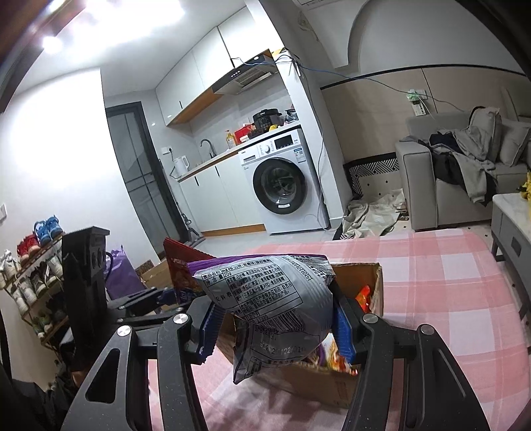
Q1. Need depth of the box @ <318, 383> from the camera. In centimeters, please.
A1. 15.4

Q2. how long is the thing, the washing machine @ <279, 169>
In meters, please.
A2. 0.940

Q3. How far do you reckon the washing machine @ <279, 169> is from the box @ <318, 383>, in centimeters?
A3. 187.8

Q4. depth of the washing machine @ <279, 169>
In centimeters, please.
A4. 189.0

